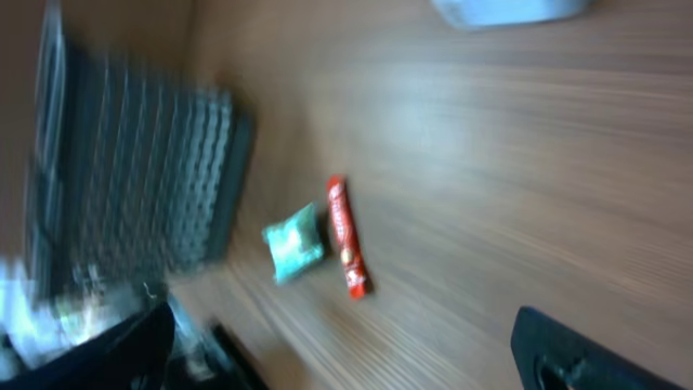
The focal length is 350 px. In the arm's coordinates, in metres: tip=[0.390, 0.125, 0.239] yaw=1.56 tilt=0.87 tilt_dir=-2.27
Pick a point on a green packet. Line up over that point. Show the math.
Green packet: at (292, 237)
Going straight down, the gripper lands at: (560, 256)
Offset right in the image ≈ -0.315 m
Offset up in the image ≈ 0.006 m
Image right, in the arm's axes = (cos(yaw), sin(yaw)) = (cos(1.56), sin(1.56)) = (0.011, 1.000)
Image up, in the arm's axes = (-sin(yaw), cos(yaw)) = (-1.000, 0.011)
Move = offset right × image right + offset up × image up = -0.315 × (0.011, 1.000) + 0.006 × (-1.000, 0.011) = (-0.009, -0.315) m
Goal = tip + move = (0.390, 0.125) + (-0.009, -0.315) = (0.381, -0.190) m
Length of the move = √((-0.009)² + (-0.315)²) = 0.315 m
Lined up before the move (within 0.02 m)? 0.315 ≥ 0.02, so no
